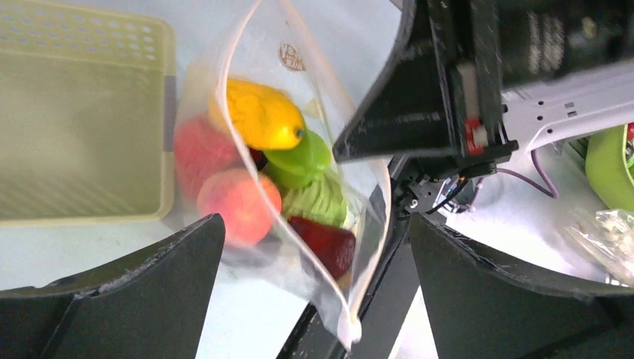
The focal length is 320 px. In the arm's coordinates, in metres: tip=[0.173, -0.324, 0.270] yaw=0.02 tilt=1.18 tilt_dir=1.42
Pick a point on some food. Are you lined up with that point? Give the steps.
Food: pixel (267, 119)
Where the gripper would land if it went straight down: (264, 241)
Offset right in the picture ≈ -0.011 m
Offset up in the picture ≈ 0.080 m
Picture right, in the arm's axes = (cos(yaw), sin(yaw)) = (cos(0.02), sin(0.02)) = (1.000, 0.020)
Picture up, in the arm's axes = (-sin(yaw), cos(yaw)) = (-0.020, 1.000)
Move = offset right × picture right + offset up × picture up = -0.011 × (1.000, 0.020) + 0.080 × (-0.020, 1.000) = (-0.013, 0.080) m
New position = tip + move = (0.173, -0.324) + (-0.013, 0.080) = (0.160, -0.244) m
Length of the move = √((-0.013)² + 0.080²) = 0.081 m
Lined up (within 0.02 m)? 0.081 ≥ 0.02, so no
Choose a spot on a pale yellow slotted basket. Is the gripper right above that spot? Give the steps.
Pale yellow slotted basket: pixel (89, 56)
Where the gripper would land if it went straight down: (264, 241)
Offset right in the picture ≈ -0.180 m
Offset up in the picture ≈ 0.212 m
Picture right, in the arm's axes = (cos(yaw), sin(yaw)) = (cos(0.02), sin(0.02)) = (1.000, 0.020)
Picture up, in the arm's axes = (-sin(yaw), cos(yaw)) = (-0.020, 1.000)
Move = offset right × picture right + offset up × picture up = -0.180 × (1.000, 0.020) + 0.212 × (-0.020, 1.000) = (-0.184, 0.208) m
New position = tip + move = (0.173, -0.324) + (-0.184, 0.208) = (-0.011, -0.116) m
Length of the move = √((-0.184)² + 0.208²) = 0.278 m
Lined up (within 0.02 m)? 0.278 ≥ 0.02, so no
